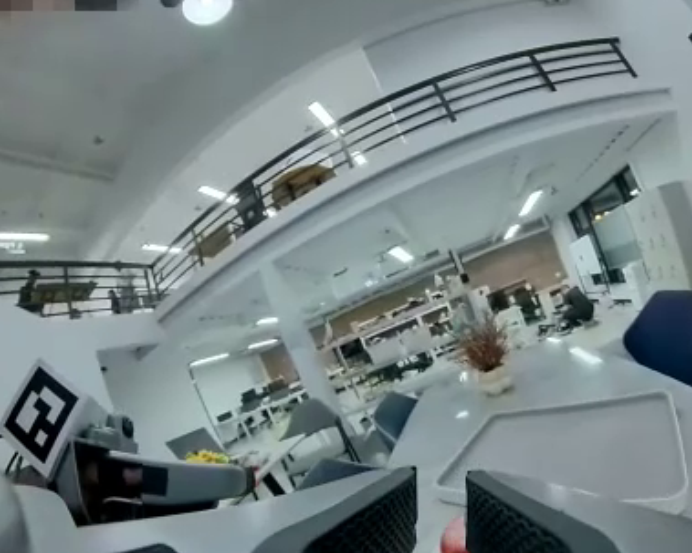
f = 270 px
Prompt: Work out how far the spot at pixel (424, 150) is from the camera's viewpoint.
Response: 2.783 m

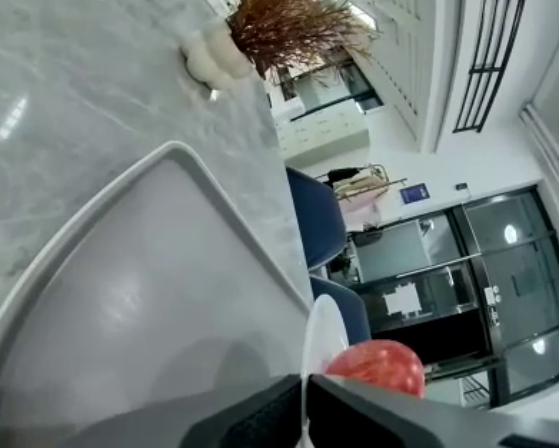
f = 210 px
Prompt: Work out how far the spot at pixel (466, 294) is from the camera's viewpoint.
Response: 2.604 m

